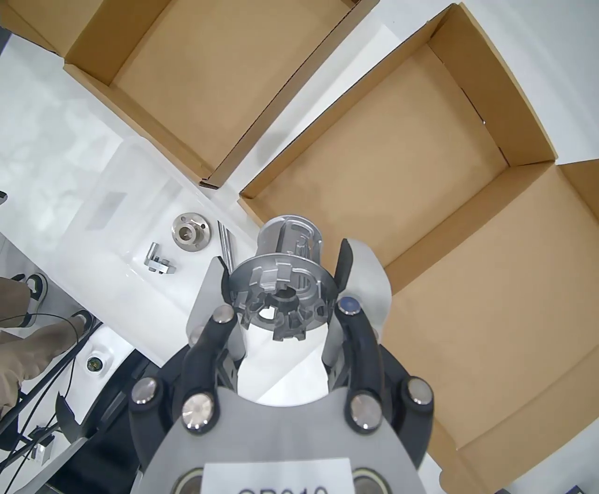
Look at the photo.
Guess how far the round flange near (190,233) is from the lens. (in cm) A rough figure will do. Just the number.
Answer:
32
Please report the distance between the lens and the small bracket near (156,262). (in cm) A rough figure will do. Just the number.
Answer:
32
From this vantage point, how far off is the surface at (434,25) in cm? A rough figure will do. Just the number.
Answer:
22
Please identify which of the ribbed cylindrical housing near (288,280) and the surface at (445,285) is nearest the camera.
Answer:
ribbed cylindrical housing near (288,280)
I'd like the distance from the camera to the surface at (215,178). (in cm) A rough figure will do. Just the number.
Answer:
27
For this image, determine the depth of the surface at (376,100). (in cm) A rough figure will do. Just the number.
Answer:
29
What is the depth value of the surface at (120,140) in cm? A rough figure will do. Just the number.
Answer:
30
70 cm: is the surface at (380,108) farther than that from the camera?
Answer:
no
